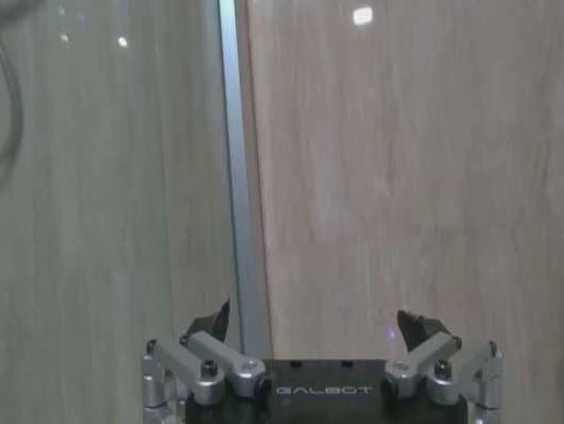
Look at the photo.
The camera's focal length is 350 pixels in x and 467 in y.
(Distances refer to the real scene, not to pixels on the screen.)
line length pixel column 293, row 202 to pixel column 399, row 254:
14.8 cm
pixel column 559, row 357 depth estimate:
37.6 cm
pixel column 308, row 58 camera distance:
48.2 cm
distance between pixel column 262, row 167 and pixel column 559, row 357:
39.1 cm
